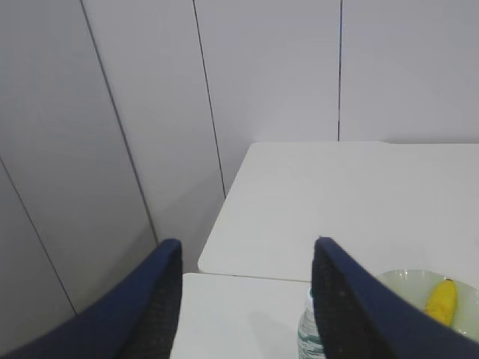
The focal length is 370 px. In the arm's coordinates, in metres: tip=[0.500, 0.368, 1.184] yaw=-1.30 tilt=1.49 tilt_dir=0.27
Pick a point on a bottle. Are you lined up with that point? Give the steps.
Bottle: at (310, 344)
Where the gripper would land if lowered vertically: below the picture
Error right in the picture ≈ 0.061 m
Error up in the picture ≈ 0.204 m
Picture right, in the arm's axes = (cos(yaw), sin(yaw)) = (cos(-1.30), sin(-1.30)) = (0.267, -0.964)
Picture up, in the arm's axes = (-sin(yaw), cos(yaw)) = (0.964, 0.267)
Move = error right × picture right + error up × picture up = 0.061 × (0.267, -0.964) + 0.204 × (0.964, 0.267) = (0.213, -0.004) m
Goal = tip + move = (0.500, 0.368) + (0.213, -0.004) = (0.713, 0.364) m
Length of the move = √(0.213² + (-0.004)²) = 0.213 m
Lined up (within 0.02 m)? 0.213 ≥ 0.02, so no
